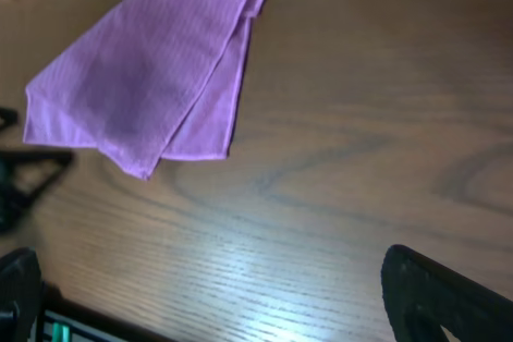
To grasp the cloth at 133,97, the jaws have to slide left.
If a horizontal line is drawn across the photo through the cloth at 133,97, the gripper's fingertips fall below it.
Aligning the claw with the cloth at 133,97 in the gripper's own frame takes 7.9 cm to the left and 4.0 cm down.
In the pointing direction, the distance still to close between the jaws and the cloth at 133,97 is 29.1 cm.
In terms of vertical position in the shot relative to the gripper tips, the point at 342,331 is further down.
